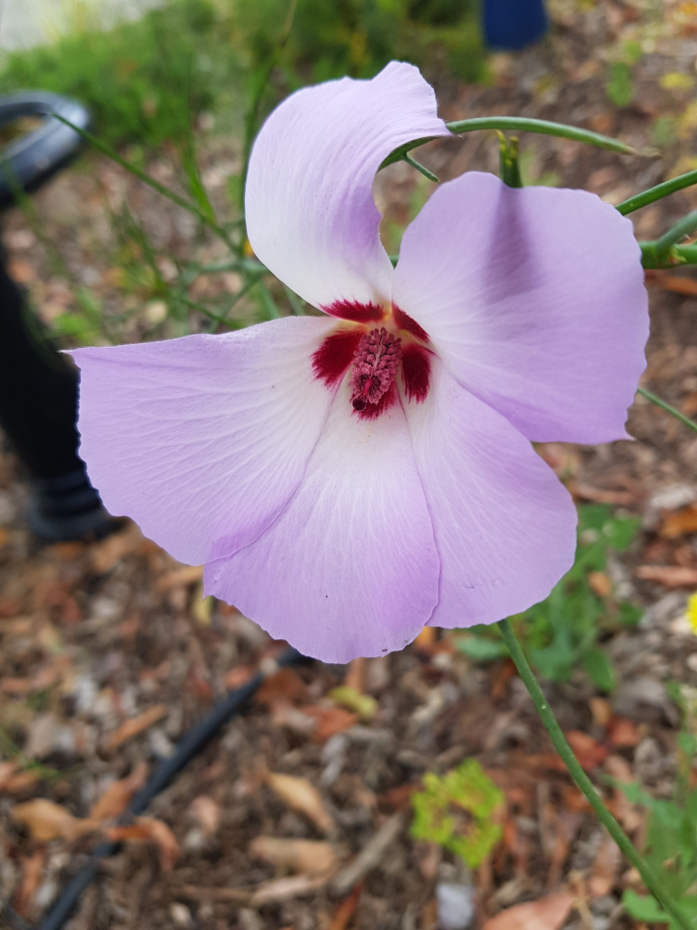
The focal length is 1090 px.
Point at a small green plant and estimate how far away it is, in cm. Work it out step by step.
Pixel: (571, 608)
Edges: (534, 664), (635, 517)
Size in the image = sqrt((635 - 534)^2 + (664 - 517)^2) = 178 px
True size: about 6.4 cm
Depth = focal length * true size / size in the image = 1090 * 6.4 / 178 = 39.2 cm
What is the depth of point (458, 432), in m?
0.187
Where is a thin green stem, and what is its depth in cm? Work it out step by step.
Pixel: (521, 127)
Edges: (384, 159), (652, 150)
Size in the image = sqrt((652 - 384)^2 + (159 - 150)^2) = 268 px
True size: about 4.5 cm
Depth = focal length * true size / size in the image = 1090 * 4.5 / 268 = 18.3 cm
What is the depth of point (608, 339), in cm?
16.5
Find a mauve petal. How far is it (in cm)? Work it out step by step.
Pixel: (344, 546)
Edges: (302, 649), (399, 407)
Size in the image = sqrt((399 - 302)^2 + (649 - 407)^2) = 261 px
True size: about 4.7 cm
Depth = focal length * true size / size in the image = 1090 * 4.7 / 261 = 19.6 cm
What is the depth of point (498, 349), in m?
0.175
